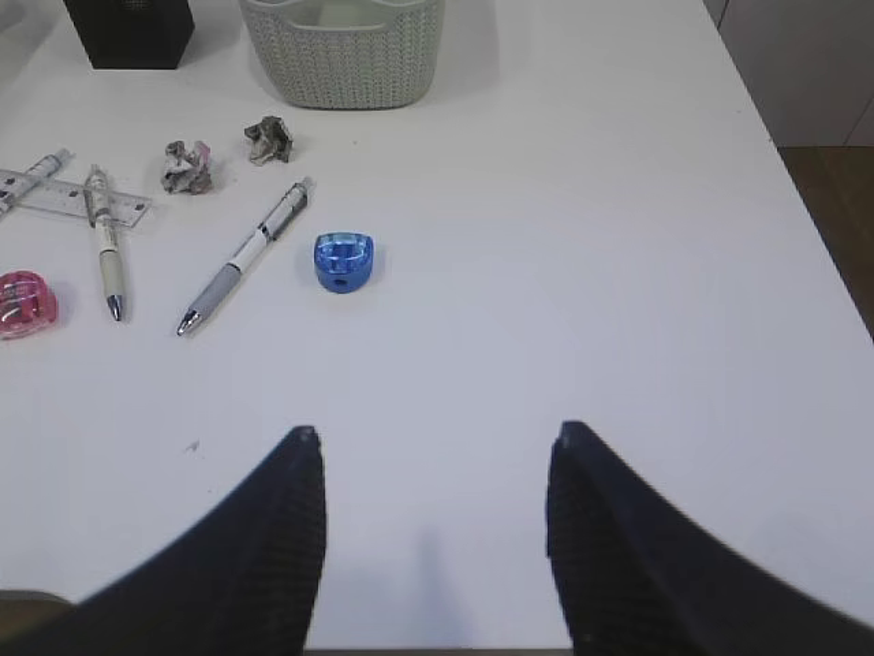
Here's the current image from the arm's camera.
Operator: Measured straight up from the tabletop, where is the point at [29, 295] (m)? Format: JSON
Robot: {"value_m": 0.016}
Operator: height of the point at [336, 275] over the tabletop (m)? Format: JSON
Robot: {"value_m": 0.016}
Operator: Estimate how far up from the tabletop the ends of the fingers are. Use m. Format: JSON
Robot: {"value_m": 0.219}
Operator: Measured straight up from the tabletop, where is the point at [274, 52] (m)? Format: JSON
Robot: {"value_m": 0.052}
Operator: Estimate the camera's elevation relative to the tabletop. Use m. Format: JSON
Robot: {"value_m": 0.330}
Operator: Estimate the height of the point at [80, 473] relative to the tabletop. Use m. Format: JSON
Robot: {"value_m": 0.000}
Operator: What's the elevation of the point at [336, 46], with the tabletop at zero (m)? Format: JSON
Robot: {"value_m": 0.063}
